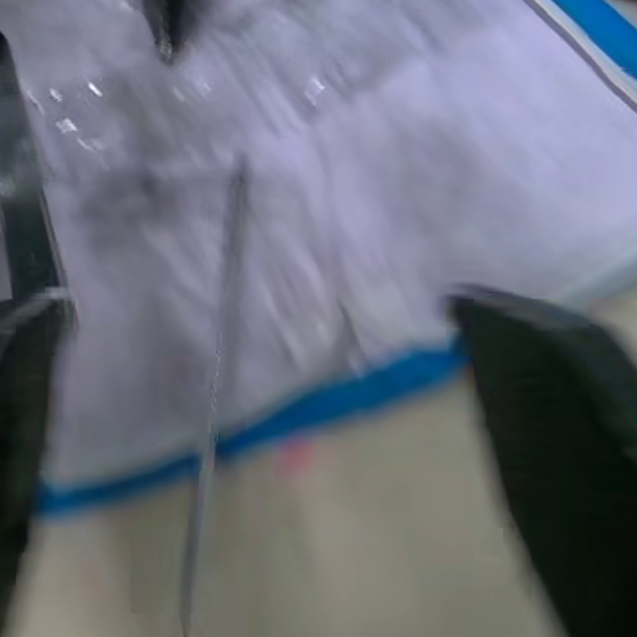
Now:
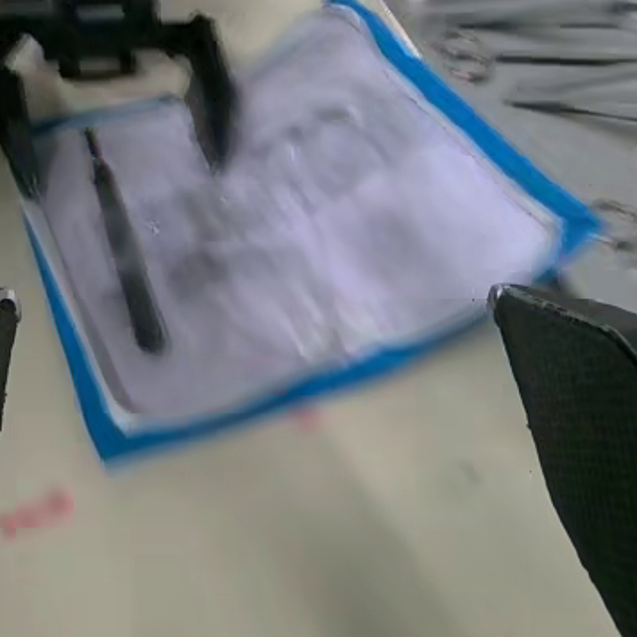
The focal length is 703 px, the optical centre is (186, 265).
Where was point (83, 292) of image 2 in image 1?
out of view
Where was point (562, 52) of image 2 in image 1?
out of view
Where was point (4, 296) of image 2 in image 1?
on the gripper
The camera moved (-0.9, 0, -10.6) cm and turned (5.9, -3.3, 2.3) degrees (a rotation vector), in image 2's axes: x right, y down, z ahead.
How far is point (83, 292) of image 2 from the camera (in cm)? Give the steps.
Same point in image 1: out of view, so can't triangulate
Estimated depth ≈ 28.1 cm
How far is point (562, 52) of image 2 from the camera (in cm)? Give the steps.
Same point in image 1: out of view, so can't triangulate
Estimated depth ≈ 40.2 cm
